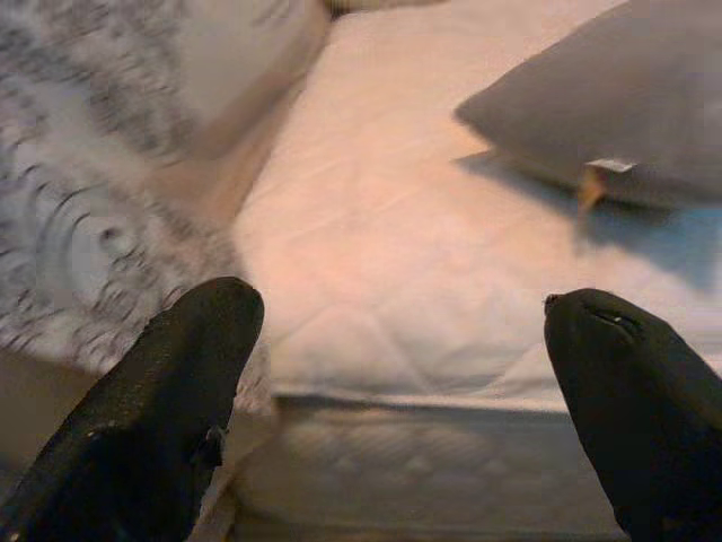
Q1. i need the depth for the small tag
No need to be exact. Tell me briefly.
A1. Approximately 35cm.

